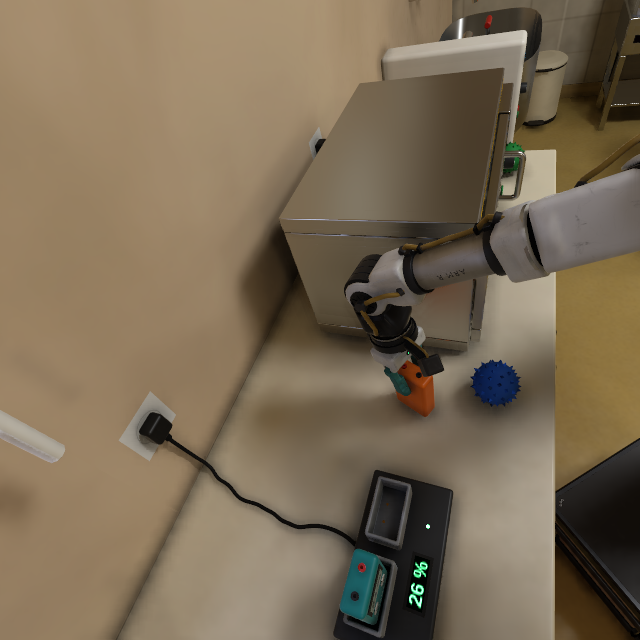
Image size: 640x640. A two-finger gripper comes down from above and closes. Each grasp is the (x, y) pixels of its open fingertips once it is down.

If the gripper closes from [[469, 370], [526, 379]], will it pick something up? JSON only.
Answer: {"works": true}

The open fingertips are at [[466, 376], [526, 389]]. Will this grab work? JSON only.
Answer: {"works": true}

